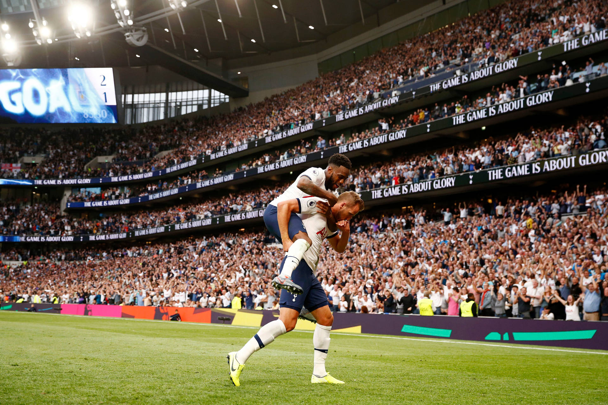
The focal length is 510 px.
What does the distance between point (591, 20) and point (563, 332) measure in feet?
59.3

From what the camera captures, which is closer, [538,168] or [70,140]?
[538,168]

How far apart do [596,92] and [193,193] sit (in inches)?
1467

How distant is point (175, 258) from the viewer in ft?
145

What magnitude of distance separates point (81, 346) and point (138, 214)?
49.7 m

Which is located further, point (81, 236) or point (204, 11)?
point (81, 236)

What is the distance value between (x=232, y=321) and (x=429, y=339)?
10.7m

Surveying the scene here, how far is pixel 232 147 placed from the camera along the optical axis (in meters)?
46.8

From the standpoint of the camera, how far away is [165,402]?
399 centimetres

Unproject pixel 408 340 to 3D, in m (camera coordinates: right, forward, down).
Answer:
(2.96, 14.54, 3.92)

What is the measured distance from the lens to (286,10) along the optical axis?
43906 mm

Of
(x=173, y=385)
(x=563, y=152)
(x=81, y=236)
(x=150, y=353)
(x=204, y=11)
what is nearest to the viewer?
(x=173, y=385)

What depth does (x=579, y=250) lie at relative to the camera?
17031mm

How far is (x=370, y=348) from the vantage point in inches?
440

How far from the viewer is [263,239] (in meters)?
39.8

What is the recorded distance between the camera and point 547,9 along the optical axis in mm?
28031

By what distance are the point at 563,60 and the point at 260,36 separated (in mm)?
30239

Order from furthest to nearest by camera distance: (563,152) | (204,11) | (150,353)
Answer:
(204,11) > (563,152) > (150,353)

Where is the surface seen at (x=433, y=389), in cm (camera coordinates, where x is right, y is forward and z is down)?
(132, 523, 192)

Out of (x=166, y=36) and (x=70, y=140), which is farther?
(x=70, y=140)

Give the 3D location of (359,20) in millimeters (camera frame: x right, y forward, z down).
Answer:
(4967, 45688, -16289)

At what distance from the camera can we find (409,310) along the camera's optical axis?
18078mm

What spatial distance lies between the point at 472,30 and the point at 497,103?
771cm
